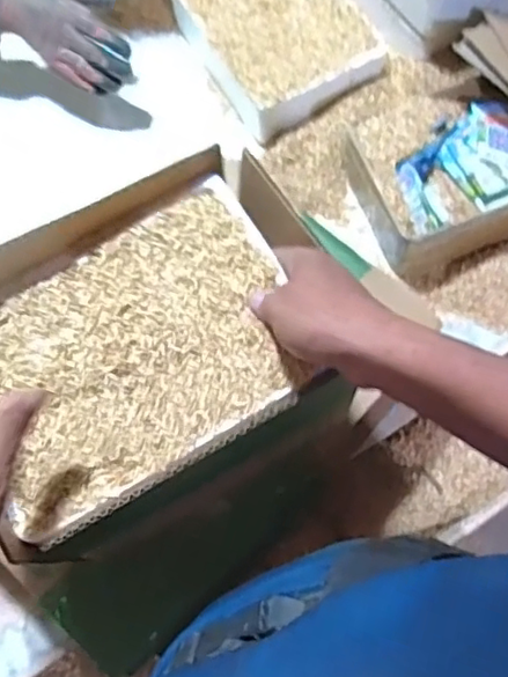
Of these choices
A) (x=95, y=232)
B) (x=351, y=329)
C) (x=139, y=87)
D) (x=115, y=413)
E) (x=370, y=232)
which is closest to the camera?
(x=351, y=329)

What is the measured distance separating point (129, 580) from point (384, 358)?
0.33 metres

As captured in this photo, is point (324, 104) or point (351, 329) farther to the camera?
point (324, 104)

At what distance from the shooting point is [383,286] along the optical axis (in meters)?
0.67

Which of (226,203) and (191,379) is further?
(226,203)

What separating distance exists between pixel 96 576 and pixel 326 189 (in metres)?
0.52

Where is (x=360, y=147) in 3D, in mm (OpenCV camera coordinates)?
(121, -215, 794)

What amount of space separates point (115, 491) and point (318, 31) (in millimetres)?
652

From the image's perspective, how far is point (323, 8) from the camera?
877 mm

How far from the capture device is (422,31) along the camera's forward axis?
0.84m

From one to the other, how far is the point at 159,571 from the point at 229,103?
0.60m

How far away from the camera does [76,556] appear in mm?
512

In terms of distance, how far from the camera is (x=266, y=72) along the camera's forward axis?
0.85 metres

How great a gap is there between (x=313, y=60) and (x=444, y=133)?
0.19m

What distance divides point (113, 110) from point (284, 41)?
225 mm

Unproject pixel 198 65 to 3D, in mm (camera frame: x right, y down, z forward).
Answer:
(-73, -361, 948)

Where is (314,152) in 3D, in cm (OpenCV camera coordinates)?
(7.5, -22.8, 86.3)

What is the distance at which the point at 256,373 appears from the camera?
461mm

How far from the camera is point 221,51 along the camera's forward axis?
855 mm

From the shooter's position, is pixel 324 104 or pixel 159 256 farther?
pixel 324 104

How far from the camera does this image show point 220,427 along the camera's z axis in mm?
452

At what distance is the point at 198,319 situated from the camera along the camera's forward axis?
1.578ft

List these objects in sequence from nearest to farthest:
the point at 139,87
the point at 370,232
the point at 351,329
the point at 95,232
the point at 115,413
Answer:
the point at 351,329, the point at 115,413, the point at 95,232, the point at 370,232, the point at 139,87
